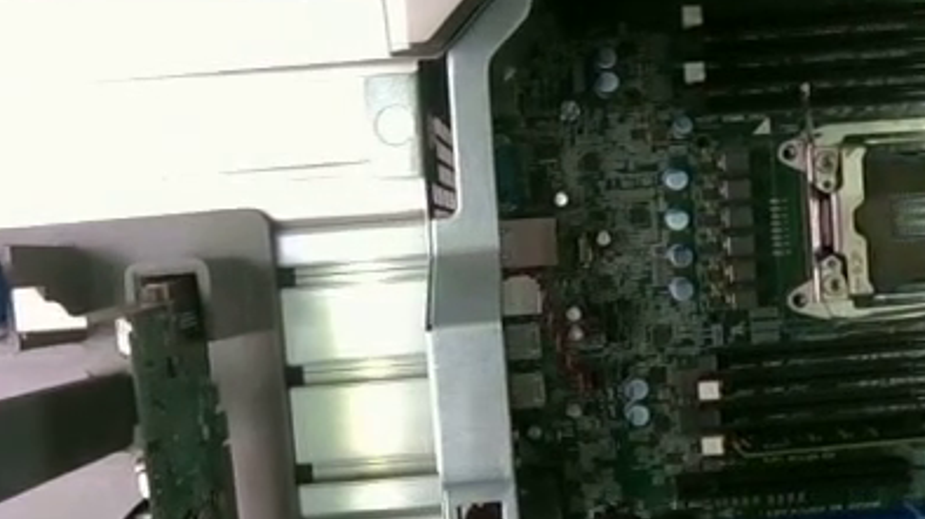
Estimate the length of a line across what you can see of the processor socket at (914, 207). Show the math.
Actual span ≈ 7.4 cm
Edges: (909, 118), (921, 310)
Span in the image = √((921 - 909)² + (310 - 118)²) = 192 px
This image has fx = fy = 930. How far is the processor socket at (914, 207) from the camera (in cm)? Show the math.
Distance from the camera = focal length × actual span / span in the image = 930 × 7.4 / 192 = 35.8 cm
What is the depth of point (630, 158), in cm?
35.3
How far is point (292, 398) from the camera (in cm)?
37.3
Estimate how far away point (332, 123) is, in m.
0.368
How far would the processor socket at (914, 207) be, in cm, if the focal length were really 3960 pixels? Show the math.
Distance from the camera = focal length × actual span / span in the image = 3960 × 7.4 / 192 = 152.6 cm
